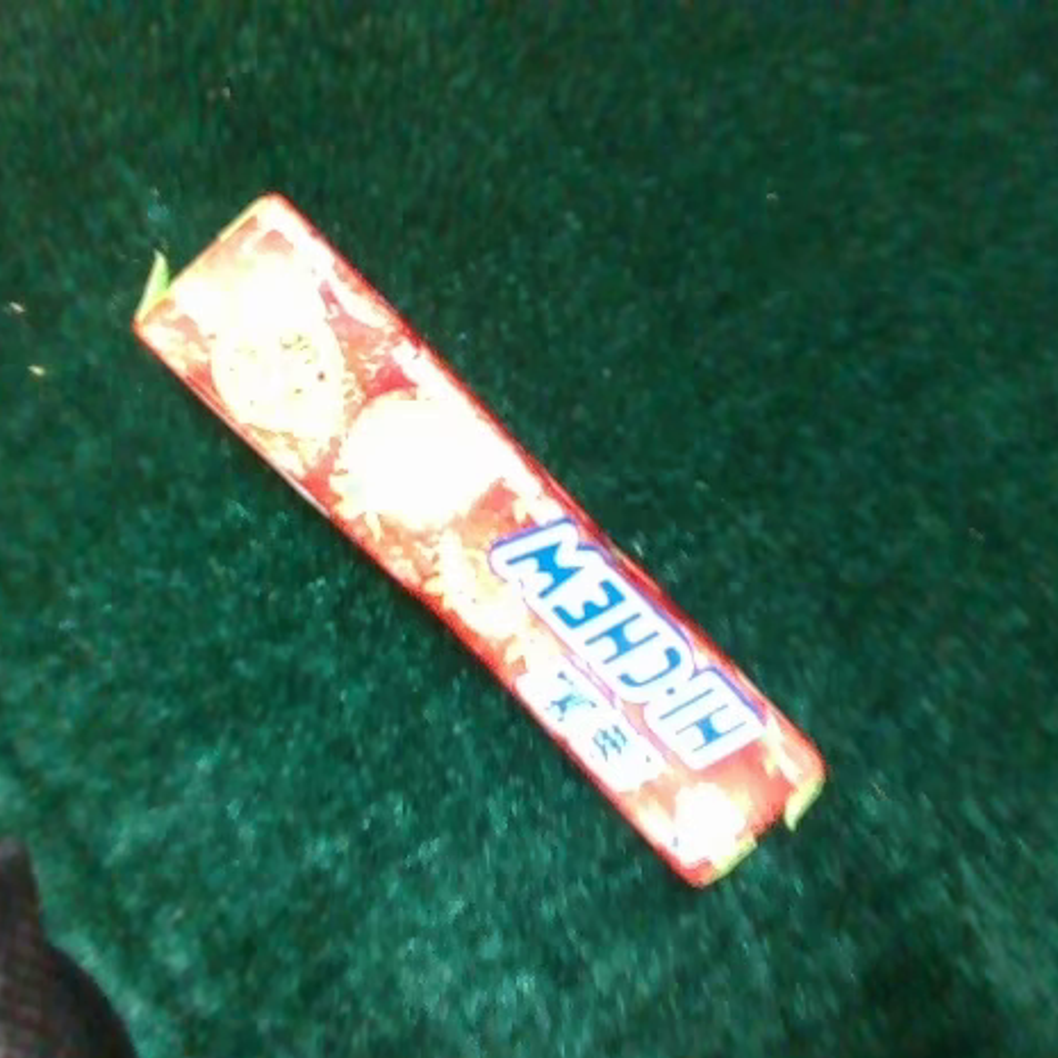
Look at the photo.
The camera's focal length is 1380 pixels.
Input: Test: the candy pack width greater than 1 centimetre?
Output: Yes.
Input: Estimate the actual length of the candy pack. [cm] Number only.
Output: 12.5
